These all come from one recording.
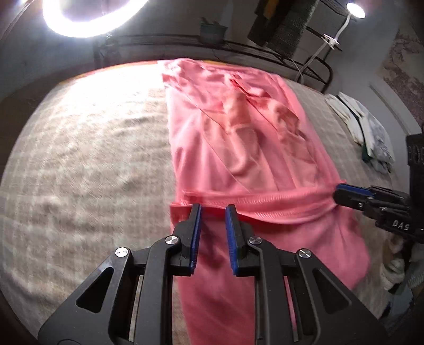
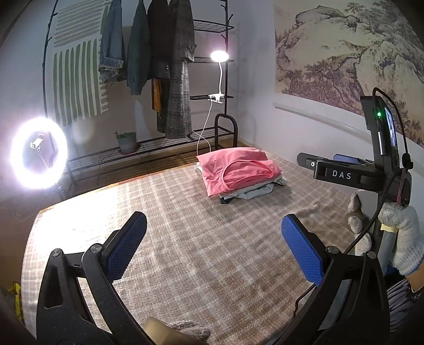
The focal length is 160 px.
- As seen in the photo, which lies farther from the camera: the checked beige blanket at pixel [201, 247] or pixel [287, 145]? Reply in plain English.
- Of the two, the checked beige blanket at pixel [201, 247] and pixel [287, 145], the farther is pixel [287, 145].
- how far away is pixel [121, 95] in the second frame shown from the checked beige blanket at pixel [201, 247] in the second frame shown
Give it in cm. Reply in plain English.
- Straight-line distance, the checked beige blanket at pixel [201, 247] in the second frame shown to pixel [121, 95] in the second frame shown: 138.8 centimetres.
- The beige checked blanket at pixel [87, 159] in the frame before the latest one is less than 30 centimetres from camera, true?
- Yes.
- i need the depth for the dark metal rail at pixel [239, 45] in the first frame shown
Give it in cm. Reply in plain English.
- From the lens, the dark metal rail at pixel [239, 45] in the first frame shown is about 82.2 centimetres away.
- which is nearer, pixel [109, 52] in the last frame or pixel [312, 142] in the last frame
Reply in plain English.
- Between pixel [109, 52] in the last frame and pixel [312, 142] in the last frame, the one closer to the camera is pixel [109, 52] in the last frame.
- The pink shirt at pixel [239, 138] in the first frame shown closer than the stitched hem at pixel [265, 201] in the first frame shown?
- No.
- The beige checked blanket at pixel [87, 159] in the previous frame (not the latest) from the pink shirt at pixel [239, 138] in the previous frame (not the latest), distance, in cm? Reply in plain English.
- The distance from the beige checked blanket at pixel [87, 159] in the previous frame (not the latest) to the pink shirt at pixel [239, 138] in the previous frame (not the latest) is 18.0 centimetres.
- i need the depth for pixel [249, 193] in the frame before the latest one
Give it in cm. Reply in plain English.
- The camera depth at pixel [249, 193] in the frame before the latest one is 14.8 centimetres.
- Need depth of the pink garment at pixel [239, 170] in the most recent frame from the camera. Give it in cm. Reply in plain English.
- The pink garment at pixel [239, 170] in the most recent frame is at a depth of 52.2 centimetres.
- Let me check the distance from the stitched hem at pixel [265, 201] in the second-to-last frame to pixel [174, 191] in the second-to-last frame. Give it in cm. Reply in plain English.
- As the crow flies, the stitched hem at pixel [265, 201] in the second-to-last frame to pixel [174, 191] in the second-to-last frame is 8.6 centimetres.
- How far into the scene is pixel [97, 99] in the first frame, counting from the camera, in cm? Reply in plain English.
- The distance between the lens and pixel [97, 99] in the first frame is 20.5 centimetres.
